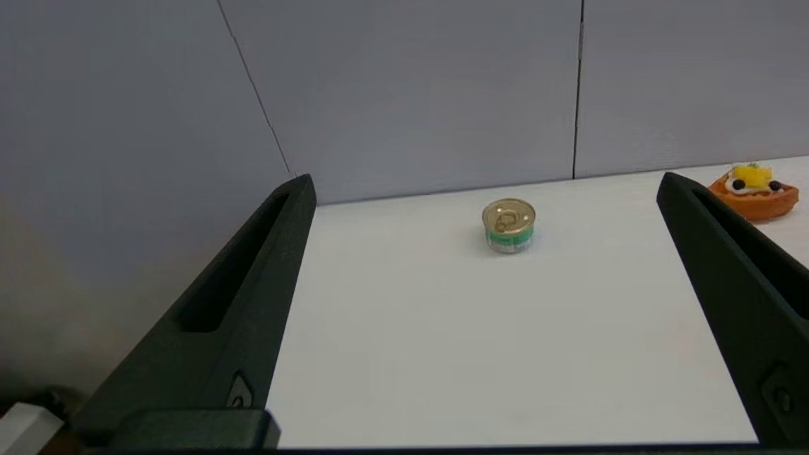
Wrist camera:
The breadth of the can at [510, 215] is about 5.8 cm.
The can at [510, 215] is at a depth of 56.3 cm.
